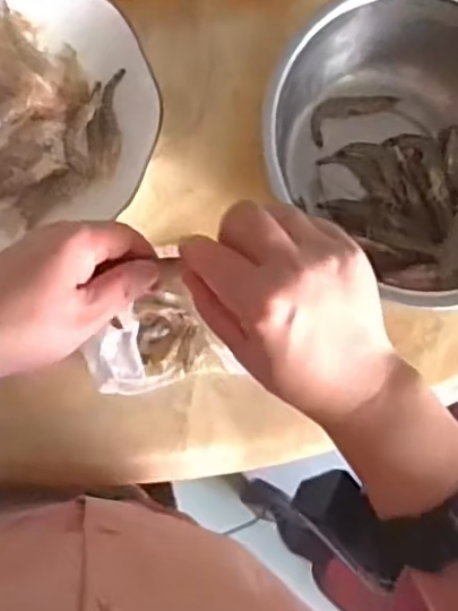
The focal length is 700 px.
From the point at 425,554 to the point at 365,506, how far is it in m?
0.04

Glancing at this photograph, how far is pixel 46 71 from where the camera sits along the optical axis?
0.47 metres

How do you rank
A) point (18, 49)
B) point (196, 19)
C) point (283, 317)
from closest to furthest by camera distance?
point (283, 317) < point (18, 49) < point (196, 19)

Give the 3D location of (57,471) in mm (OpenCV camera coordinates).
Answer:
(-120, 115, 487)

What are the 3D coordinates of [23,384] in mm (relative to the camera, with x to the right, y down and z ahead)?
(-139, 53, 466)

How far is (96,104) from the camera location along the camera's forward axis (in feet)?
1.55

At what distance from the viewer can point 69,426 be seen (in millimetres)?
478

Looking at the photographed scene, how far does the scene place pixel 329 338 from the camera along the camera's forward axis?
0.33 metres

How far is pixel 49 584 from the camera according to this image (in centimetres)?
28.5

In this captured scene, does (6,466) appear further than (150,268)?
Yes

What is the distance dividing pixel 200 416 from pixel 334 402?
0.541 ft

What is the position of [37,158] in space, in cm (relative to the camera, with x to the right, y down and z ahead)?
(-12.9, -9.9, 46.2)

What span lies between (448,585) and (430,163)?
0.966ft

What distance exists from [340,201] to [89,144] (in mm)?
185

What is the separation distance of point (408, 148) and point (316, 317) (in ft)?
0.82

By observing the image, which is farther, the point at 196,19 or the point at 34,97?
the point at 196,19

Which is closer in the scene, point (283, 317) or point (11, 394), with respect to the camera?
point (283, 317)

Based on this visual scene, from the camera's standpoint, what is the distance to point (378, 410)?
0.34m

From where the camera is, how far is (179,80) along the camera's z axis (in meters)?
0.50

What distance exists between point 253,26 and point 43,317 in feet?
0.99

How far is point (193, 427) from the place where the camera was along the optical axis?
1.586 feet

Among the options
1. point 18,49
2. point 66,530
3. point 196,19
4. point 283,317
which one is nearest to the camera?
point 283,317

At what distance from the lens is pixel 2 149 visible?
45.2cm
